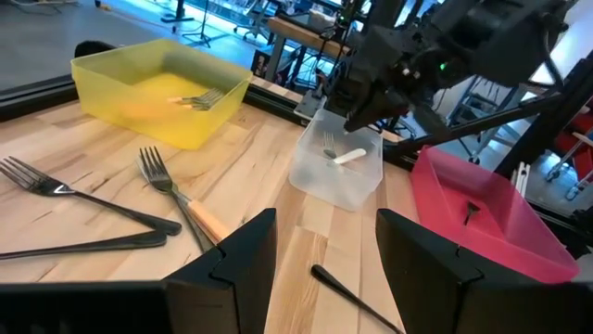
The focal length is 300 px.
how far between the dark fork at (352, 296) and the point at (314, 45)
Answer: Best guess: 169.2 cm.
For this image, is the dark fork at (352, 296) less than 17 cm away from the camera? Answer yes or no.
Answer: No.
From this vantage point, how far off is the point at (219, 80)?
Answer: Approximately 60.7 cm.
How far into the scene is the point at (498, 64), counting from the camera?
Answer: I'd estimate 27.0 cm.
